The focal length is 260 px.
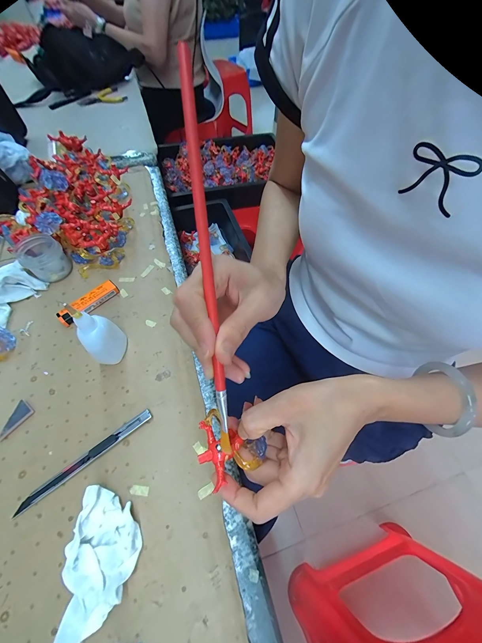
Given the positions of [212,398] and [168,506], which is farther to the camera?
[212,398]

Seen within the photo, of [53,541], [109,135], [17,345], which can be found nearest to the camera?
[53,541]

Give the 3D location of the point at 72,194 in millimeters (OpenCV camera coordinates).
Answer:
(-289, -218, 444)

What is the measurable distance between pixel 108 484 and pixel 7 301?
0.289 metres

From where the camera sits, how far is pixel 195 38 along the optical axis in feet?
3.236

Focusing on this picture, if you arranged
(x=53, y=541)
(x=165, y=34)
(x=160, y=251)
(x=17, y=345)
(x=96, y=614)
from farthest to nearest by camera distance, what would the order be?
(x=165, y=34)
(x=160, y=251)
(x=17, y=345)
(x=53, y=541)
(x=96, y=614)

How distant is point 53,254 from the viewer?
35.8cm

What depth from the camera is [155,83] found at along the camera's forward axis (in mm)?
968

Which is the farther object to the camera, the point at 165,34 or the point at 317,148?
the point at 165,34

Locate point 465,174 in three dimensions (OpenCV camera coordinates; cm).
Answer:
(13.3, -8.7, 15.3)

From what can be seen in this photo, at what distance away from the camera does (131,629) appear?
7.88 inches

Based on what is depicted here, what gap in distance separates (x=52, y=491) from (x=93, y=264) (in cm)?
29.1

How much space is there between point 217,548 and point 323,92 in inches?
15.07

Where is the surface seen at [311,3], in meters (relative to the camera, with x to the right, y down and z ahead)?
(0.046, -0.210, 0.170)

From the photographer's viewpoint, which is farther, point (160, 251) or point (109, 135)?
point (109, 135)

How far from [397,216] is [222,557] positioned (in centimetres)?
31.2

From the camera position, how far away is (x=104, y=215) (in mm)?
409

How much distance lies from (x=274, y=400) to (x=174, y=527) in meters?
0.157

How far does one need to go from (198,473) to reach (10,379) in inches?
9.80

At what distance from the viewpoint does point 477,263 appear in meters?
0.171

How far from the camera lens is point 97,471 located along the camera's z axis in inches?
10.03

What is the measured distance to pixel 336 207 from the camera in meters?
0.220

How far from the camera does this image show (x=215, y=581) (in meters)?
0.216
